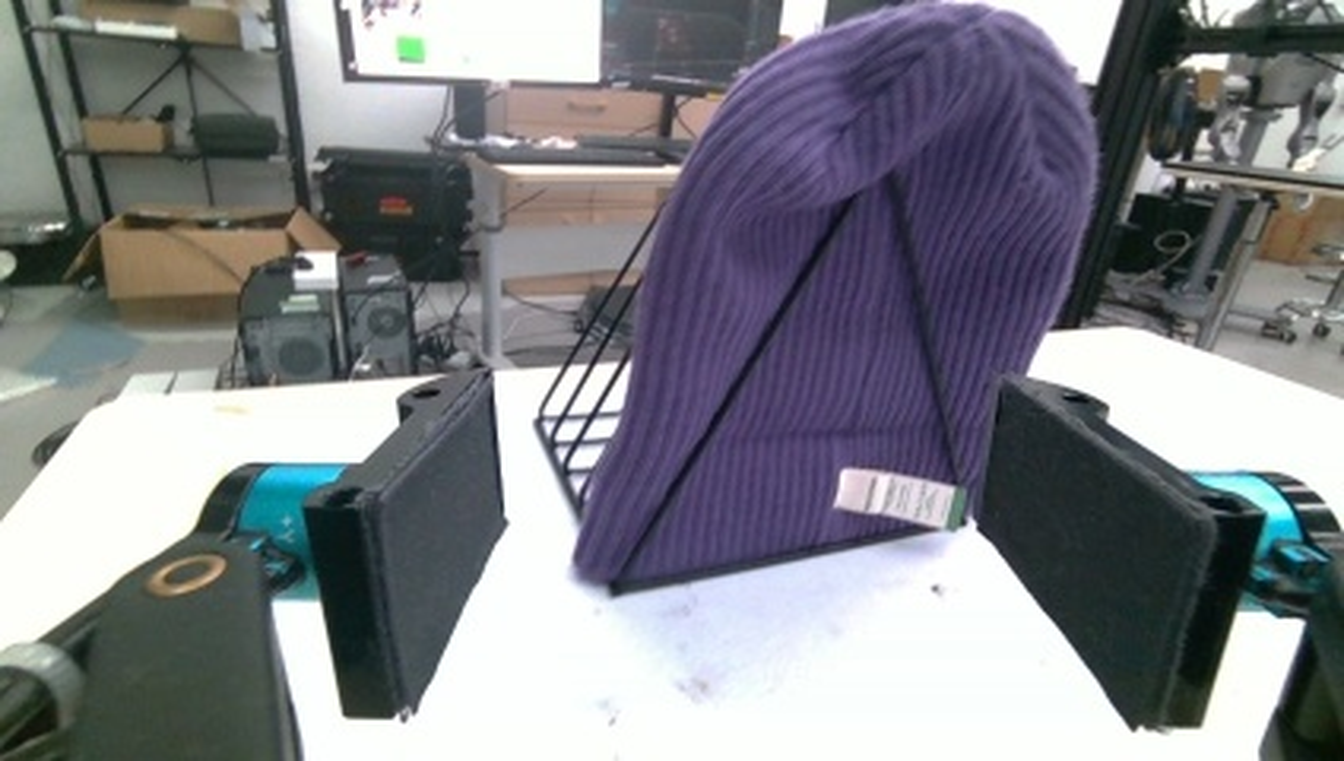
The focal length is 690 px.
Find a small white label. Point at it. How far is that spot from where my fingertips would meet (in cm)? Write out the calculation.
Where the fingertips would meet: pixel (731, 425), depth: about 11.4 cm
Small white label: pixel (876, 493), depth: about 31.9 cm
Ahead = object depth - fingertip depth = 31.9 - 11.4 = 20.5 cm
Right of the fingertips: about 8.5 cm
Down from the fingertips: about 4.5 cm
Total distance = sqrt(ahead^2 + right^2 + down^2) = sqrt(20.5^2 + 8.5^2 + 4.5^2) = 22.6 cm
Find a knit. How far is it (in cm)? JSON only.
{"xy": [927, 103], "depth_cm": 22.3}
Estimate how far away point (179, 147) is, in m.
2.48
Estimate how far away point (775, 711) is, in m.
0.24
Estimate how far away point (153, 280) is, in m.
2.12
